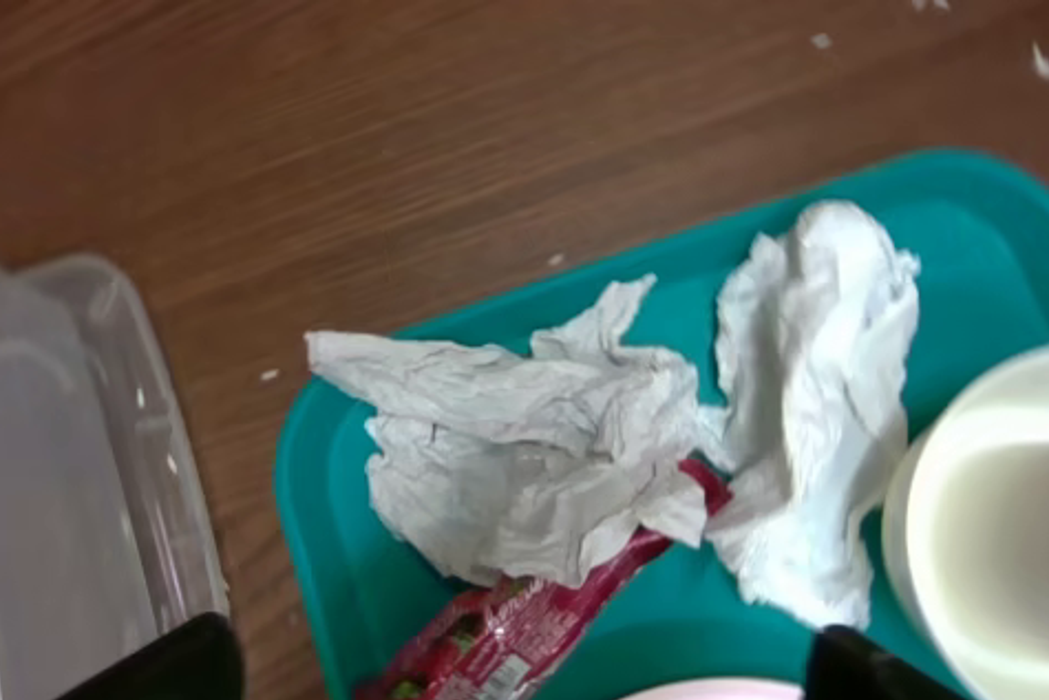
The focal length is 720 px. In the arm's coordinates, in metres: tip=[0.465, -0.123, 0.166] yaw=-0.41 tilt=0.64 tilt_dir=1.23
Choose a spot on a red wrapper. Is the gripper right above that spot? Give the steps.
Red wrapper: pixel (486, 652)
Going straight down, the gripper lands at: (540, 585)
Error right in the image ≈ -0.017 m
Error up in the image ≈ -0.021 m
Image right, in the arm's axes = (cos(yaw), sin(yaw)) = (cos(-0.41), sin(-0.41)) = (0.917, -0.399)
Image up, in the arm's axes = (-sin(yaw), cos(yaw)) = (0.399, 0.917)
Move = error right * image right + error up * image up = -0.017 * (0.917, -0.399) + (-0.021) * (0.399, 0.917) = (-0.024, -0.012) m
Goal = tip + move = (0.465, -0.123) + (-0.024, -0.012) = (0.441, -0.135) m
Length of the move = sqrt((-0.024)^2 + (-0.012)^2) = 0.027 m
Lined up (within 0.02 m)? 0.027 >= 0.02, so no
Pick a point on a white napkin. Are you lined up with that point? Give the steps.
White napkin: pixel (804, 438)
Going straight down, the gripper lands at: (540, 585)
Error right in the image ≈ 0.083 m
Error up in the image ≈ 0.046 m
Image right, in the arm's axes = (cos(yaw), sin(yaw)) = (cos(-0.41), sin(-0.41)) = (0.917, -0.399)
Image up, in the arm's axes = (-sin(yaw), cos(yaw)) = (0.399, 0.917)
Move = error right * image right + error up * image up = 0.083 * (0.917, -0.399) + 0.046 * (0.399, 0.917) = (0.094, 0.009) m
Goal = tip + move = (0.465, -0.123) + (0.094, 0.009) = (0.559, -0.114) m
Length of the move = sqrt(0.094^2 + 0.009^2) = 0.094 m
Lined up (within 0.02 m)? 0.094 >= 0.02, so no
